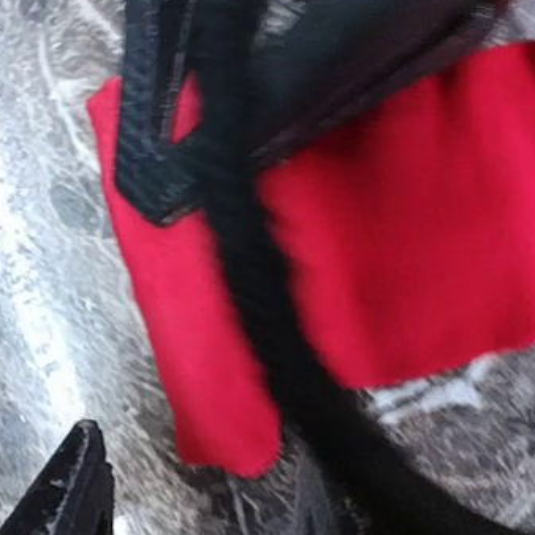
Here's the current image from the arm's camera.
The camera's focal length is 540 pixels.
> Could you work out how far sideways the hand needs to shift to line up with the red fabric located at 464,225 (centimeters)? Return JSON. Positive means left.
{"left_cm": -6.2}
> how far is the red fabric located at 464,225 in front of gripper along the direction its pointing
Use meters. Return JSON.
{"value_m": 0.056}
